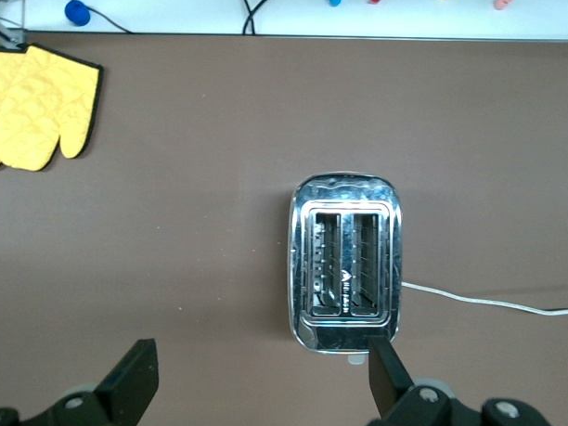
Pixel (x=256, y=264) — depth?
Somewhere near 26.2 in.
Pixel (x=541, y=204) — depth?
Somewhere near 26.4 in.
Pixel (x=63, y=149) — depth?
Somewhere near 25.9 in.
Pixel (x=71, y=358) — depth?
Somewhere near 25.7 in.
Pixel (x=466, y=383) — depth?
Somewhere near 25.8 in.
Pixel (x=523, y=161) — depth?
Somewhere near 26.5 in.
